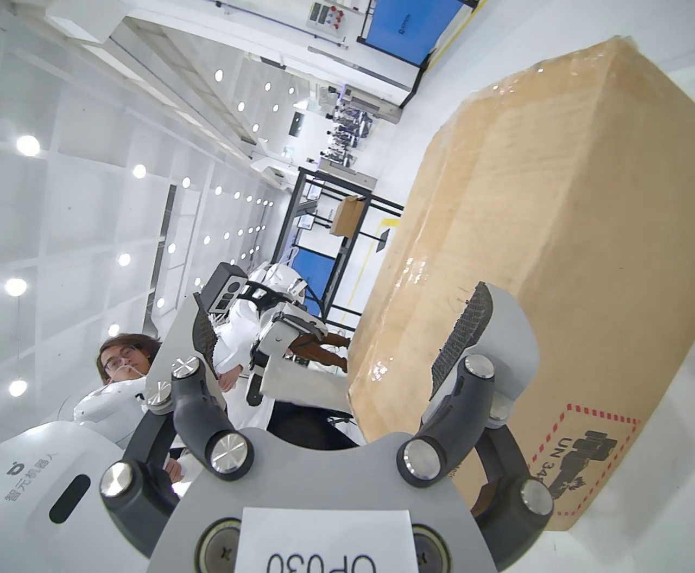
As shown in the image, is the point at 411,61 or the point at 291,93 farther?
the point at 291,93

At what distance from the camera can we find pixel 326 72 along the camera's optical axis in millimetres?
3700

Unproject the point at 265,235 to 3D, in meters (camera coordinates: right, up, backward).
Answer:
(-1.670, 0.975, -6.335)

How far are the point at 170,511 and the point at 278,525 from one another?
0.107 feet

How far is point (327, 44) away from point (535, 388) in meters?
4.49

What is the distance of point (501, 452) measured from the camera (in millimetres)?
72

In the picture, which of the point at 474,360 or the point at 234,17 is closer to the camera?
the point at 474,360

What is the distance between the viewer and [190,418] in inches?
2.61

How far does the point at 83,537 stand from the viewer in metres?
0.28

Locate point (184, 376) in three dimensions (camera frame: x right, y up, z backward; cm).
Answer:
(-4.6, -3.1, -7.9)

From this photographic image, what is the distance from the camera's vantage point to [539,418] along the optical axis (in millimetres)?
153

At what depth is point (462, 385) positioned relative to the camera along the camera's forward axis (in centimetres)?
6.8

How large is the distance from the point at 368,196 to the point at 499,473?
1.41 meters

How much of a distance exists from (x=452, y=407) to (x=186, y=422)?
0.224 ft

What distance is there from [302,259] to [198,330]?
395.8cm

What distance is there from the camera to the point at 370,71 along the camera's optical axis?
3483 millimetres

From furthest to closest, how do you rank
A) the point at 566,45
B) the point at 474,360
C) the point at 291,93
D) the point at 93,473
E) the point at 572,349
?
the point at 291,93 → the point at 566,45 → the point at 93,473 → the point at 572,349 → the point at 474,360

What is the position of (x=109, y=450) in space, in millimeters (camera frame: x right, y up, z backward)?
(-357, -279, -391)

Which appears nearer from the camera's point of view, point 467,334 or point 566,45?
point 467,334

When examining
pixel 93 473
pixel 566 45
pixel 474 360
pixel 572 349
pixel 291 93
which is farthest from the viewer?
pixel 291 93

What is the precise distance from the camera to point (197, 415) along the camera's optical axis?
6.6 cm

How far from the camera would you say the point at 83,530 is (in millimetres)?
285

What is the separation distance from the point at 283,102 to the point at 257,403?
20.448 ft
